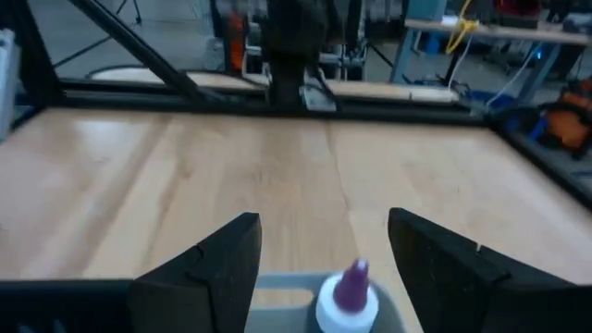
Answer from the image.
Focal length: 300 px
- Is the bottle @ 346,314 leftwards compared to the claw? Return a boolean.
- False
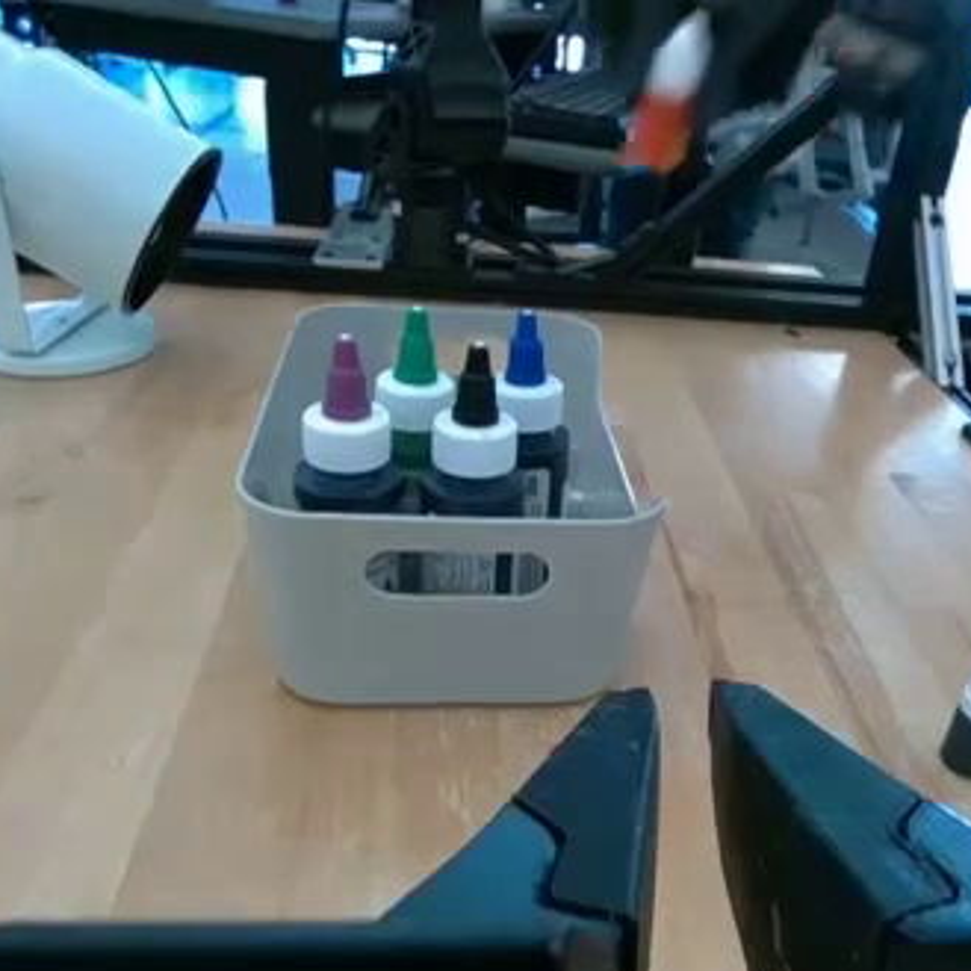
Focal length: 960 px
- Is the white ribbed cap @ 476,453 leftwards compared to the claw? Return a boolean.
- True
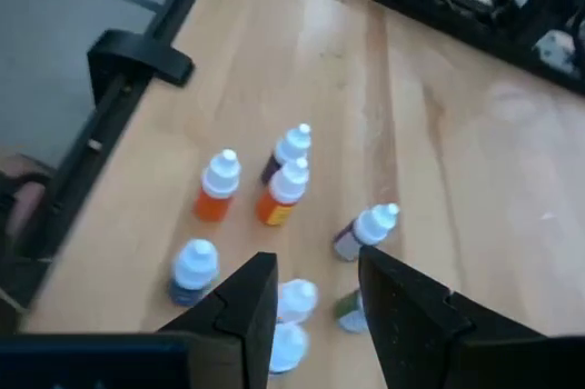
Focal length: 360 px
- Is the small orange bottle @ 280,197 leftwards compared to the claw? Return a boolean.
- True
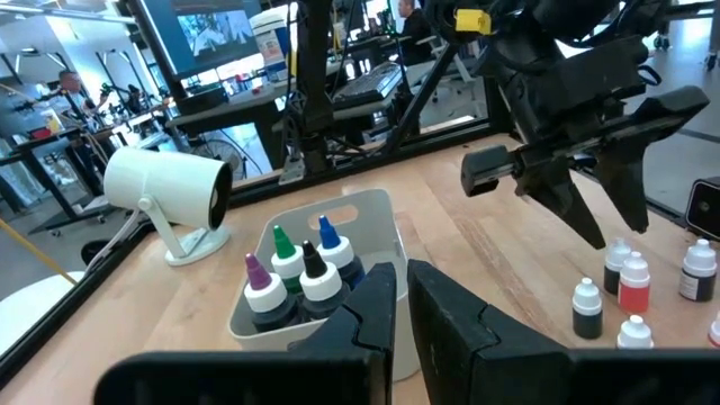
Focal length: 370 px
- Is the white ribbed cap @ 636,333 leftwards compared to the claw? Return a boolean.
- False
